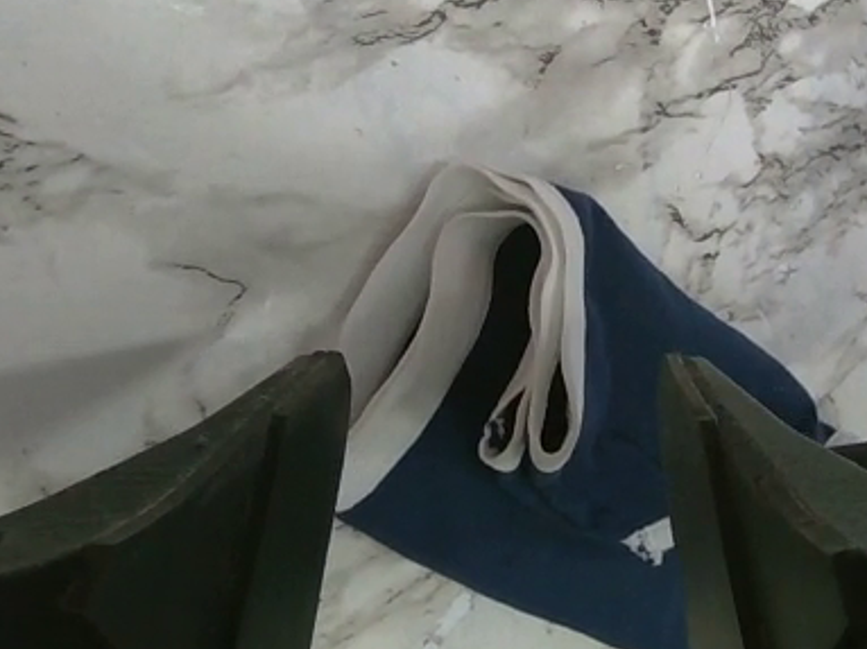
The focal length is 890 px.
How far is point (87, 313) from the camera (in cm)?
14.7
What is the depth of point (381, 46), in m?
0.172
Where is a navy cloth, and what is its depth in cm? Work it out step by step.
Position in the image: (530, 537)
Edge pixels: (510, 604), (687, 298)
Size in the image = √((687 − 510)² + (604 − 298)²) = 354 px
Actual size ≈ 8.9 cm
Distance = focal length × actual size / size in the image = 890 × 8.9 / 354 = 22.4 cm
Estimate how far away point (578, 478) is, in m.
0.208
